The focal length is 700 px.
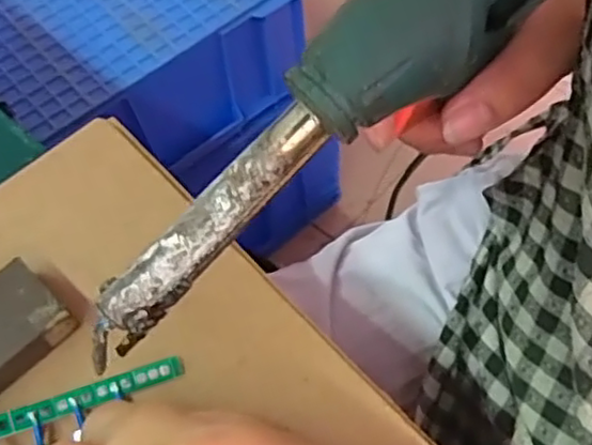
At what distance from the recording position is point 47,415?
0.227 m

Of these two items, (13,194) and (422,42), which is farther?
(13,194)

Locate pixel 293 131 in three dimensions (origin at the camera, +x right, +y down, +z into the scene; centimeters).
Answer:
(-0.1, -2.5, 19.7)

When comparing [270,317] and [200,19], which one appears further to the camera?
[200,19]

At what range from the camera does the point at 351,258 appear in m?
0.422

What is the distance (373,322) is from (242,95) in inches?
21.16

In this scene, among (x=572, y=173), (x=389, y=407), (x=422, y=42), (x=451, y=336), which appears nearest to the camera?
(x=422, y=42)

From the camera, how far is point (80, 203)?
27.1cm

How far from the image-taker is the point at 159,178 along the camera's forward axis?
0.275 metres

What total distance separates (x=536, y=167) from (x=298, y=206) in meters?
0.913

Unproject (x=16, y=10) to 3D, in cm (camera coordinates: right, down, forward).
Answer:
(-30.3, -23.0, 78.8)

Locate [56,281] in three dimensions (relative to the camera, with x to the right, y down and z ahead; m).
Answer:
(-0.085, 0.021, 0.253)

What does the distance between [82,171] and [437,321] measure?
213 mm

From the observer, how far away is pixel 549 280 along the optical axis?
273 millimetres

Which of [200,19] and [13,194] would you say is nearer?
[13,194]

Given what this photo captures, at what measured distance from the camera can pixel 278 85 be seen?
90.4 cm

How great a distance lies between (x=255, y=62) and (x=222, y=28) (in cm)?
8.6

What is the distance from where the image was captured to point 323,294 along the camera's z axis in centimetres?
41.1

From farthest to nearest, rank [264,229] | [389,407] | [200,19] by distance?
1. [264,229]
2. [200,19]
3. [389,407]

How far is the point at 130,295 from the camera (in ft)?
0.652

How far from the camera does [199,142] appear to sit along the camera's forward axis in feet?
2.810

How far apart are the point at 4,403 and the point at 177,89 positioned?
0.580m

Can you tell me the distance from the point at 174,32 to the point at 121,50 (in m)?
0.059
